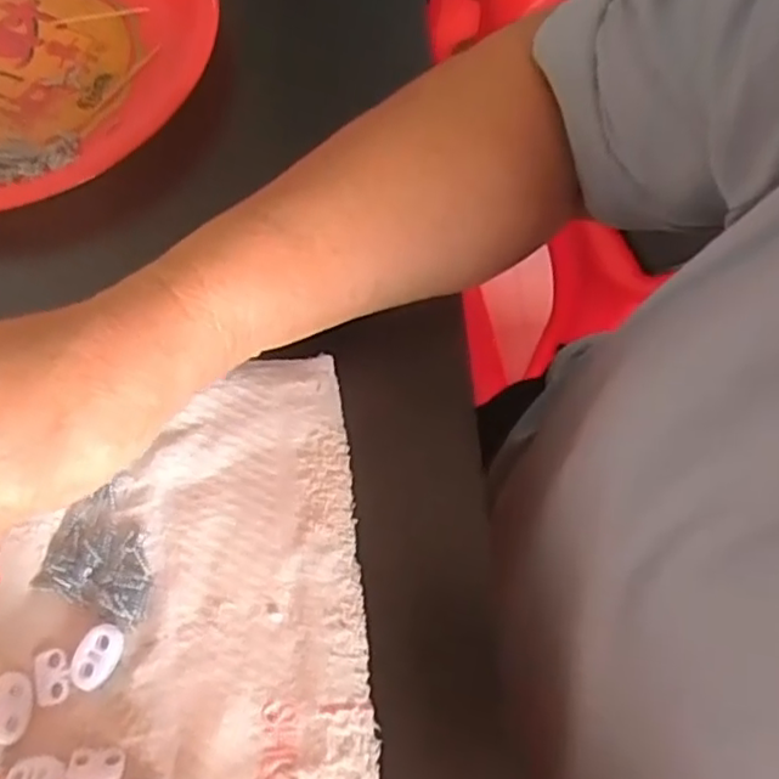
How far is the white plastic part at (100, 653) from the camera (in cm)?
27.3
